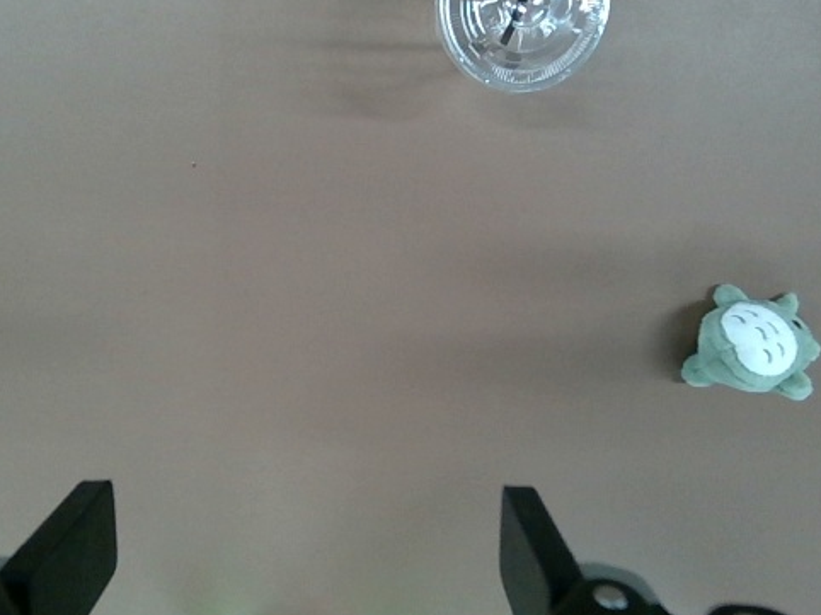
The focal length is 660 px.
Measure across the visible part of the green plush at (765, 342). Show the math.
Actual size ~ 10.7 cm
Endpoints: (700, 333), (820, 350)
Apparent size = sqrt((820 - 700)**2 + (350 - 333)**2) = 121 px
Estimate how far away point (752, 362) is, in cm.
52.2
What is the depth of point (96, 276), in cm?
54.9
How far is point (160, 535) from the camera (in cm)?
61.4
